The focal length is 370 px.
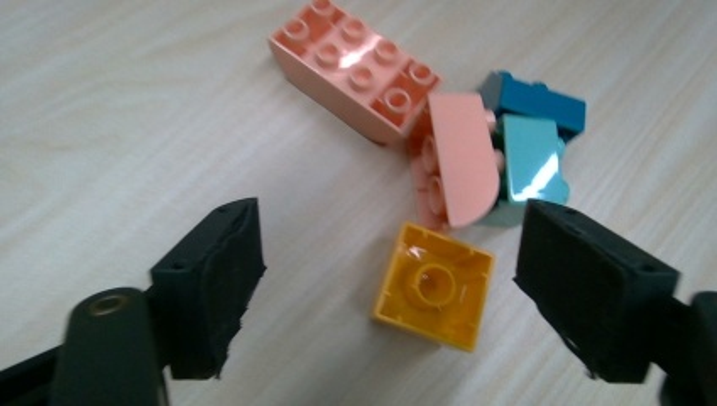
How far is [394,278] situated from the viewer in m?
0.119

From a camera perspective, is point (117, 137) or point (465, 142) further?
point (117, 137)

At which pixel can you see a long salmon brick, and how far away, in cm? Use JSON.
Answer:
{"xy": [355, 65], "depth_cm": 14.1}

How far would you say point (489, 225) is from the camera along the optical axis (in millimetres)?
145

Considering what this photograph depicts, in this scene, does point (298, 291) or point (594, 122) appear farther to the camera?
point (594, 122)

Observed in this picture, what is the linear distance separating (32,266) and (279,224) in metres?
0.084

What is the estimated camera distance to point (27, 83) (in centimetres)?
14.6

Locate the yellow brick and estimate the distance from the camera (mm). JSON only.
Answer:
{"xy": [435, 285], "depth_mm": 119}

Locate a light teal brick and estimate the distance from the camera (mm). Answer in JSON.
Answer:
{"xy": [533, 159], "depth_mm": 122}

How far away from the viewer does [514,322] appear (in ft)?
0.445

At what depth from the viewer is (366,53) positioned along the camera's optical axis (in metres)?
0.143

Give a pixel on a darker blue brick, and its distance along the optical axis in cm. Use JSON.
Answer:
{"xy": [536, 97], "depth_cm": 13.1}

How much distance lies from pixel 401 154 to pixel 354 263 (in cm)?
4.9

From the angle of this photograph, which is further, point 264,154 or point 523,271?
point 264,154

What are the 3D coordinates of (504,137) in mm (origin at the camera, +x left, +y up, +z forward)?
(-49, 22, 123)

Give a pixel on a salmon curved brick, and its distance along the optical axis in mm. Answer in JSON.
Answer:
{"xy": [460, 156], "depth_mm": 120}

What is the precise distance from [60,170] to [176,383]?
0.301 feet

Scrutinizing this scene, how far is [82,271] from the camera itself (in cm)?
12.6

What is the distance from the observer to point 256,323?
0.415 ft

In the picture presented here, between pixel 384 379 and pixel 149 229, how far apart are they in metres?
0.099

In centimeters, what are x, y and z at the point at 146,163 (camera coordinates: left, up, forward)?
(8.2, 1.5, 14.1)

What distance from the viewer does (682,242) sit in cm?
15.4
